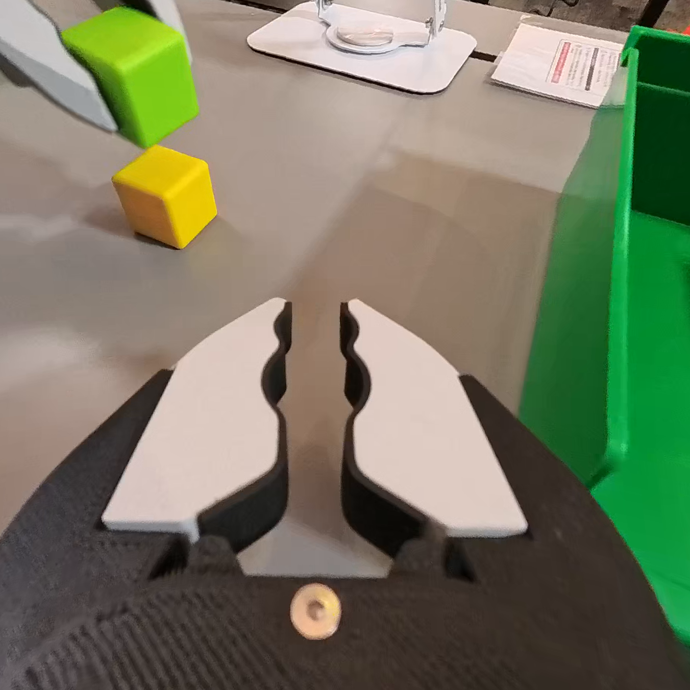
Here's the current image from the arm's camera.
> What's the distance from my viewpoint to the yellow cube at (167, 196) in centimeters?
22.2 centimeters
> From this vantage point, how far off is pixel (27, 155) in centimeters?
29.4 centimeters
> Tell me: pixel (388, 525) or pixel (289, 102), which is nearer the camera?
Pixel (388, 525)
